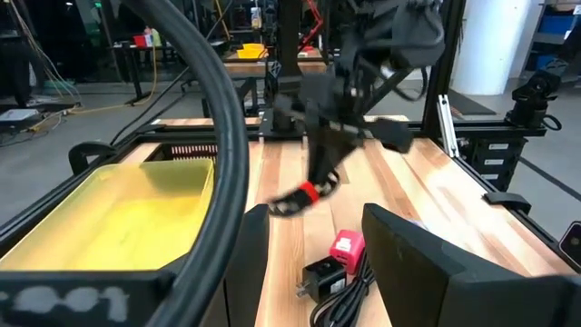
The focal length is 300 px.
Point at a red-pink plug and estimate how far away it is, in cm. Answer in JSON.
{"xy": [348, 248], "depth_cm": 34.5}
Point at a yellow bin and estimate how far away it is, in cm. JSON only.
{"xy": [123, 225], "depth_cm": 43.9}
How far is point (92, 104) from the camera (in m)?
3.999
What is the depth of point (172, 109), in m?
3.633
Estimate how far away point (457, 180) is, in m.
0.550
